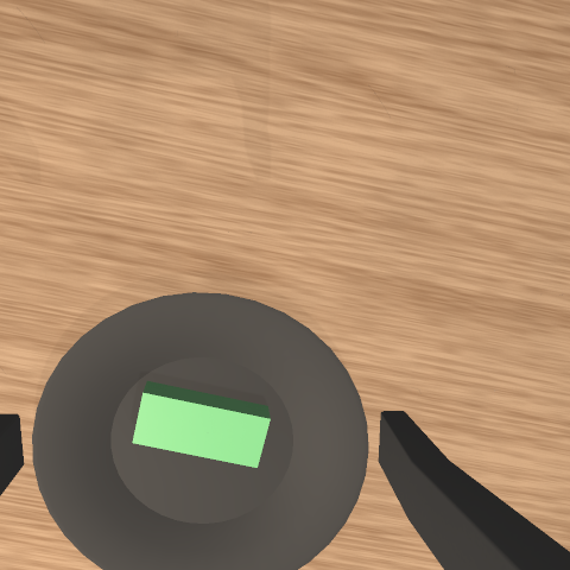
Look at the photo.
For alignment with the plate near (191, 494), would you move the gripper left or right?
left
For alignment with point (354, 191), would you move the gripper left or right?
right
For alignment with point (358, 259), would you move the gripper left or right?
right
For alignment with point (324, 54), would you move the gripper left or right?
right
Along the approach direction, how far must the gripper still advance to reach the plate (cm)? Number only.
14.6
